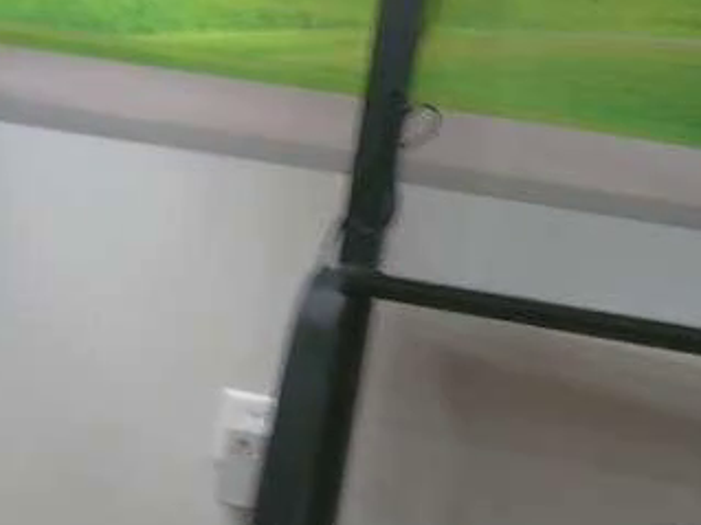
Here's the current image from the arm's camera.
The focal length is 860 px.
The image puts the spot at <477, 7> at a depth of 95 cm.
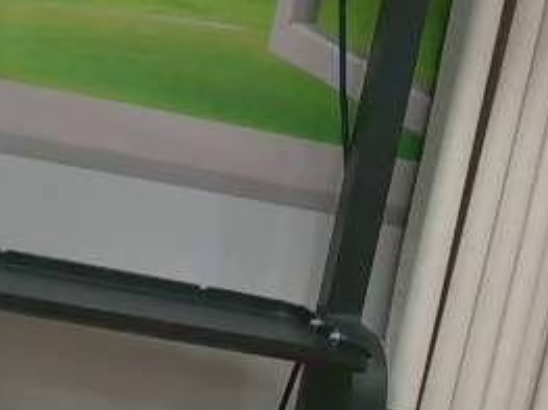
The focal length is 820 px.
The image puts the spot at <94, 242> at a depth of 97 cm.
